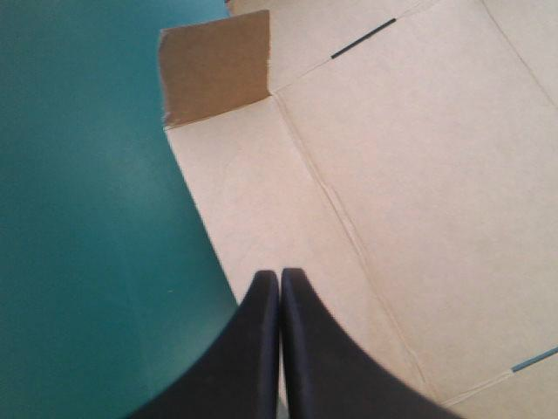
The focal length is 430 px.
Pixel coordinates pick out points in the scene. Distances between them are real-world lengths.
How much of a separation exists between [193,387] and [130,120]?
0.361 metres

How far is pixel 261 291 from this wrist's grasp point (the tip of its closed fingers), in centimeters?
2.1

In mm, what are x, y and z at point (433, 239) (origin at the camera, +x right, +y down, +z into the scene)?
(118, 38, 322)

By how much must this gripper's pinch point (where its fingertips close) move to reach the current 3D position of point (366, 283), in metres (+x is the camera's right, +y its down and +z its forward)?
(0.067, 0.040, 0.203)

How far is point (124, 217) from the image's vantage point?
0.383m

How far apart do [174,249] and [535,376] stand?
0.281 meters

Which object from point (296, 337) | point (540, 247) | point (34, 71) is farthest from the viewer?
point (34, 71)

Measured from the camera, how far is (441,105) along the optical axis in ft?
1.106

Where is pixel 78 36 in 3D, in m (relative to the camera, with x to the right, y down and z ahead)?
(-0.191, -0.148, 0.423)

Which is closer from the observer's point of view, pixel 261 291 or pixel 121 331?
pixel 261 291

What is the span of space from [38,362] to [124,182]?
0.172 meters

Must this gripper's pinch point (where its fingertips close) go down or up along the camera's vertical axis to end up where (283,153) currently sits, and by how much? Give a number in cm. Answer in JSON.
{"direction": "up", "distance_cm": 6.0}

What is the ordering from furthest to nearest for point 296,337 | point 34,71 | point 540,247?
point 34,71, point 540,247, point 296,337

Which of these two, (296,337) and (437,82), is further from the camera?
(437,82)

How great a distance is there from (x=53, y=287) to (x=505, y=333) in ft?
1.191

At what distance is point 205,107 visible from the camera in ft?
1.188

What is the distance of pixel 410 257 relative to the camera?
322mm

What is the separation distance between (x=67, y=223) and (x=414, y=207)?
30.1 cm

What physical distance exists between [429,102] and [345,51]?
80 mm

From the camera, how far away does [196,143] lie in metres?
0.366

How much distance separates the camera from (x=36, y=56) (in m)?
0.430

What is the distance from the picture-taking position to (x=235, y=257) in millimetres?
342

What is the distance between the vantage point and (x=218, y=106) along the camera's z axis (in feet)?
1.197

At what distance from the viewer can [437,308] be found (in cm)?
30.8

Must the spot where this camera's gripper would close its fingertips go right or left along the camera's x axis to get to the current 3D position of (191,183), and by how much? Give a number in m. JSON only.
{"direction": "left", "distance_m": 0.071}

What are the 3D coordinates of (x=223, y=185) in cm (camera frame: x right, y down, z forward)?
(-4.3, -0.2, 35.5)

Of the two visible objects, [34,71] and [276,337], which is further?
[34,71]
